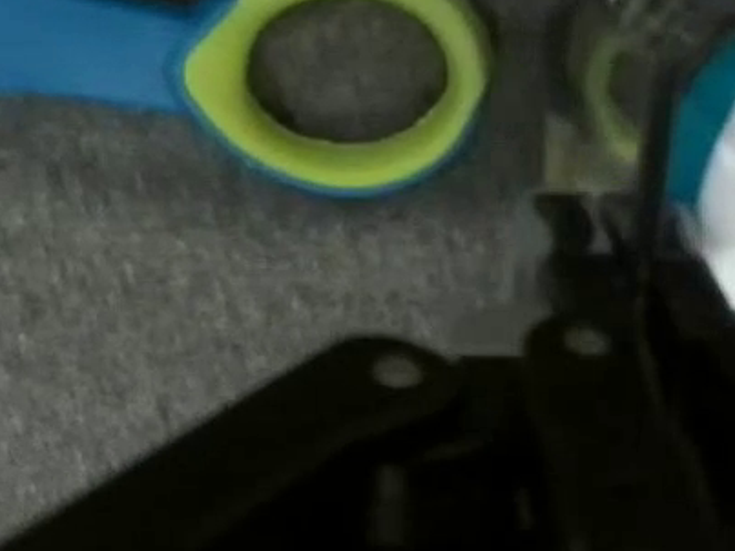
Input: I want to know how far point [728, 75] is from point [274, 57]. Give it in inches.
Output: 3.0
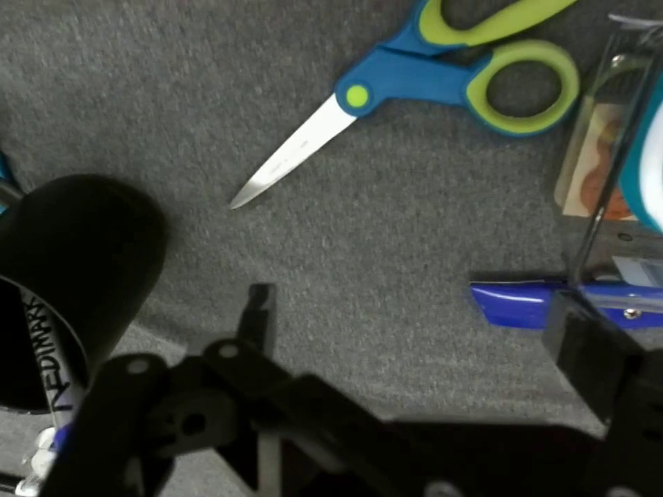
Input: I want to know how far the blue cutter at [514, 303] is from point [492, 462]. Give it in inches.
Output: 8.4
